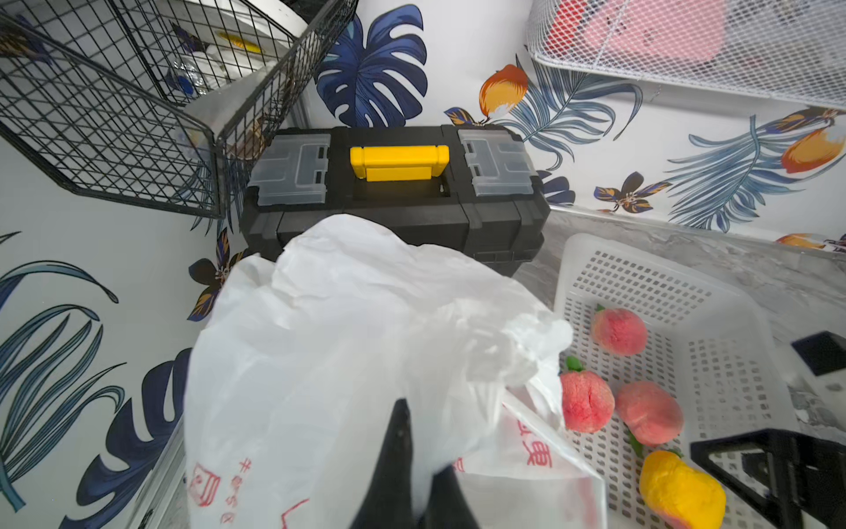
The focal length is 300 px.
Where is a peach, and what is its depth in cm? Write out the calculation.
Location: (647, 406)
Endpoints: (628, 427), (671, 395)
Span in the image = √((671 - 628)² + (427 - 395)²) = 54 px
Actual span ≈ 6.8 cm
Distance from the camera = focal length × actual span / span in the image = 300 × 6.8 / 54 = 37.8 cm
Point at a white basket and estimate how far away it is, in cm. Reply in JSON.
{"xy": [706, 355], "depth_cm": 44.9}
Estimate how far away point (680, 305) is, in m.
0.48
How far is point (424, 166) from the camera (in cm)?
37.6
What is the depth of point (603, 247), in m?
0.46
